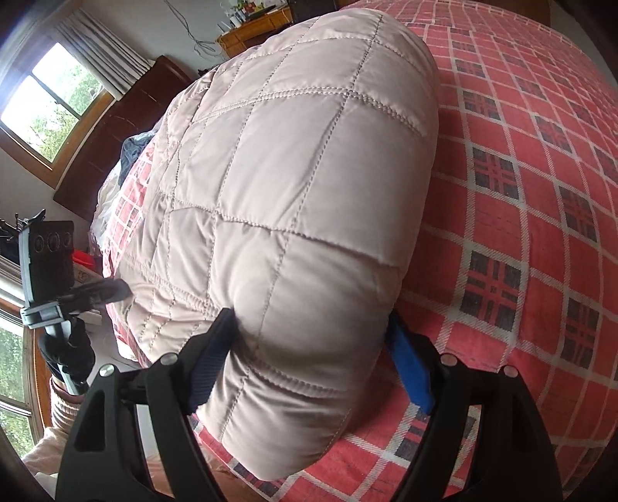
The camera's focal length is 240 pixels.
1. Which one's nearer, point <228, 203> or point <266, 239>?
point <266, 239>
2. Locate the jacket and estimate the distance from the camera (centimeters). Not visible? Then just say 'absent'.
<301, 174>, 9.7 cm
